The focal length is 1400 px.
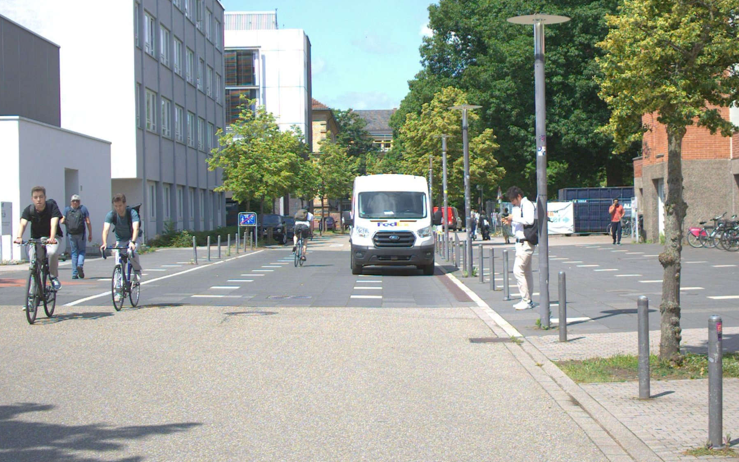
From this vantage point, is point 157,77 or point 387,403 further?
point 157,77

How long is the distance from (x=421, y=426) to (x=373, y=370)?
10.8 ft

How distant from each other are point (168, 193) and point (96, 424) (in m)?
59.4

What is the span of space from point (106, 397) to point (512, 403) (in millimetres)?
3195

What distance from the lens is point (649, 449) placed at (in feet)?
28.9

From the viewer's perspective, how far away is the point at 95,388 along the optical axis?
11616 mm

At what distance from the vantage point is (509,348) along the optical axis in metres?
15.1

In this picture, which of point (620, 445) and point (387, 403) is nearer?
point (620, 445)

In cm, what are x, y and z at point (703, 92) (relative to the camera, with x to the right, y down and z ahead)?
(303, -124, 1275)

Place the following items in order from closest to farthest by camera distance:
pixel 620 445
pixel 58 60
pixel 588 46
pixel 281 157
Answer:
1. pixel 620 445
2. pixel 58 60
3. pixel 281 157
4. pixel 588 46

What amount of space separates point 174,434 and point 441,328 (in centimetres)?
836

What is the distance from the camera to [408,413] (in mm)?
10348

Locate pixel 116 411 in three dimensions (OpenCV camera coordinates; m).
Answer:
(-1.85, 1.31, 10.24)

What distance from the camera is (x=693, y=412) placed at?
10.2 metres

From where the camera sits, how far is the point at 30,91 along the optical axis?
48715 millimetres

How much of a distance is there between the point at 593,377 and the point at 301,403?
10.3 feet

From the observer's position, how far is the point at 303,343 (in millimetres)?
15552

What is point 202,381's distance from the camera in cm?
1220

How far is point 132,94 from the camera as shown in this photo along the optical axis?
61975 millimetres

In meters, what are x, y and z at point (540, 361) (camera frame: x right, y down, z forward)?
(1.69, 1.28, 13.85)

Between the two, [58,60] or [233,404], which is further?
[58,60]

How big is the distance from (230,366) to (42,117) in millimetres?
32452

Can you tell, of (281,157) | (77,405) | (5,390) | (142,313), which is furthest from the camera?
(281,157)
